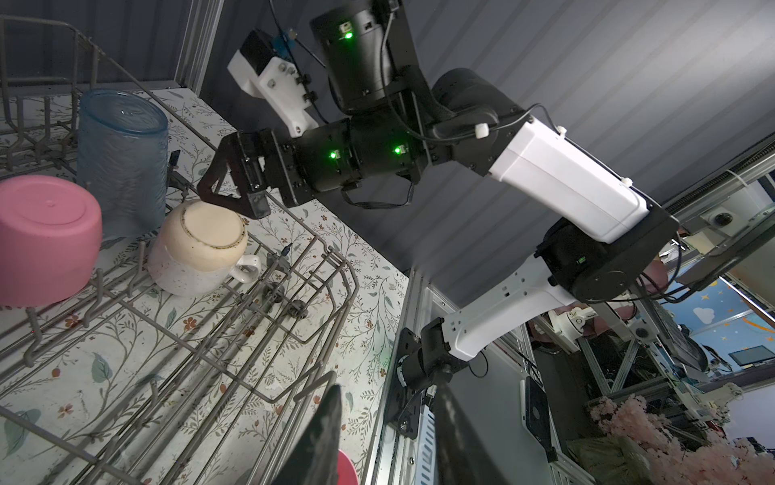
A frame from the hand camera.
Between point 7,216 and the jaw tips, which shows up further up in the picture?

Point 7,216 is further up in the picture.

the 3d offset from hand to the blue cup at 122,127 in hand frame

The displacement from the fingertips to the blue cup at 122,127 in the end-effector frame is 25.5 cm to the left, 6.3 cm up and 22.5 cm forward.

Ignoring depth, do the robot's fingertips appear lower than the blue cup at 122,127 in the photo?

Yes.

